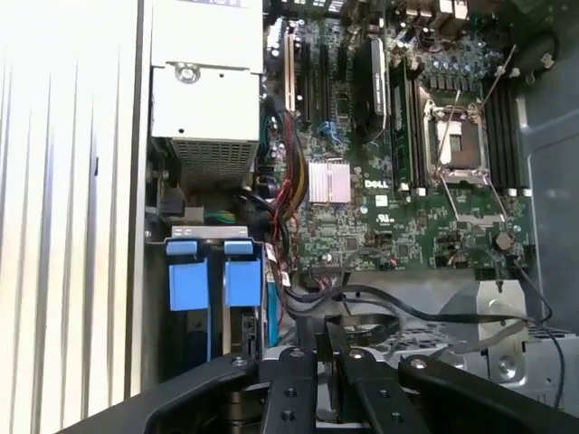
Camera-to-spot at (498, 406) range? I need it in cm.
7.8 centimetres
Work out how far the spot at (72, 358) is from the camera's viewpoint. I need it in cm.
32.3 centimetres
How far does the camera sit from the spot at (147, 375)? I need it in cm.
21.9 centimetres
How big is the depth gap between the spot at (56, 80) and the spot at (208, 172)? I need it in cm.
7.1 centimetres
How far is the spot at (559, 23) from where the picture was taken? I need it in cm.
38.4 centimetres
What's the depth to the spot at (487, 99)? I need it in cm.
40.7 centimetres
